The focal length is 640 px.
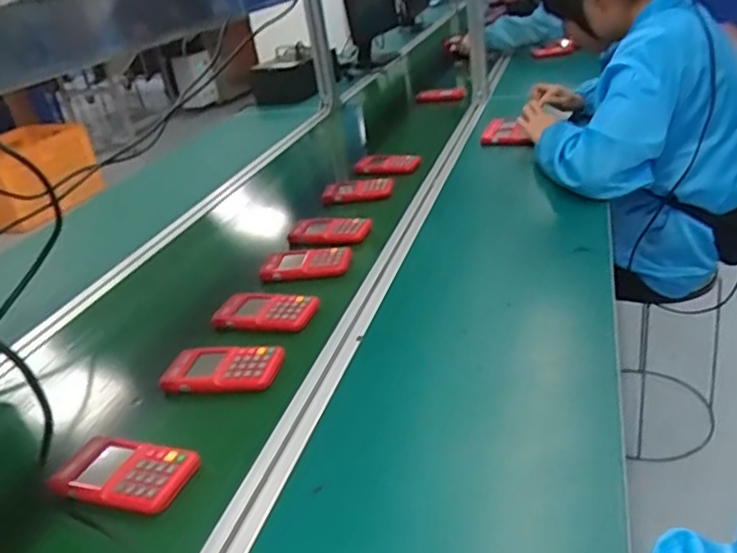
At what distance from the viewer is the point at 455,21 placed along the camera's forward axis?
2451 millimetres

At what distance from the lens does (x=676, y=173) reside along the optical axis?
108.6 centimetres

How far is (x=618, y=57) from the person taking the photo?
98.2 cm

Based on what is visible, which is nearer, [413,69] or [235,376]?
[235,376]

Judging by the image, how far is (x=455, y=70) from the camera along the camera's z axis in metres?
2.300

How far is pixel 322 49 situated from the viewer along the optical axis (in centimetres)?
155.4

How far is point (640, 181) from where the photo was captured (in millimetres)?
988

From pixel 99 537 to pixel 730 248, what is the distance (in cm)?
115.2

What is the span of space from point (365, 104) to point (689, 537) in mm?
1776

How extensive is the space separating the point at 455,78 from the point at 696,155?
1.424 meters

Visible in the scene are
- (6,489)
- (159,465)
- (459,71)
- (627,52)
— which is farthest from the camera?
(459,71)

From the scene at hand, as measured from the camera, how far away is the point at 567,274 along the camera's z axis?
0.840 metres

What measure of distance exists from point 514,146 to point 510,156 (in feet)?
0.204

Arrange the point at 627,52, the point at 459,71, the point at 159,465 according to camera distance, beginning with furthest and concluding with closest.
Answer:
the point at 459,71
the point at 627,52
the point at 159,465

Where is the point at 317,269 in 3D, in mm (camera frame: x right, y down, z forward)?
(-72, -10, 917)

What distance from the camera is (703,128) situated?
1.015 m

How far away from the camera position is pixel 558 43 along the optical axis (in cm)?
186.2

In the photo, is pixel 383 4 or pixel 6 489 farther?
pixel 383 4

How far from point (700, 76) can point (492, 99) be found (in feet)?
2.182

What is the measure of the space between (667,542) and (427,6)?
96.78 inches

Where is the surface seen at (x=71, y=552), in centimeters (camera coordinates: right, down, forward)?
(-39.7, 37.0, 88.5)

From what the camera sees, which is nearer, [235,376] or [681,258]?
[235,376]

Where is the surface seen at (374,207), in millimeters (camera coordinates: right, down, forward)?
(11, -125, 1153)
